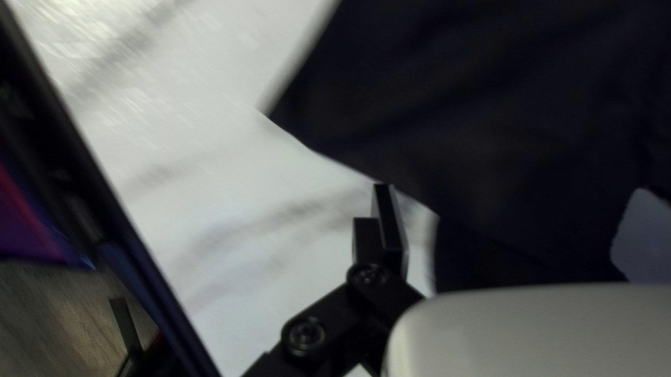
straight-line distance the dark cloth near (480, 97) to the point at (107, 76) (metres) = 0.20
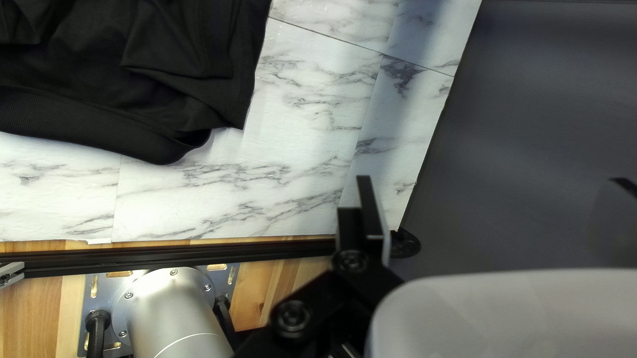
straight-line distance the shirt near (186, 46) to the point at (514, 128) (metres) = 0.45
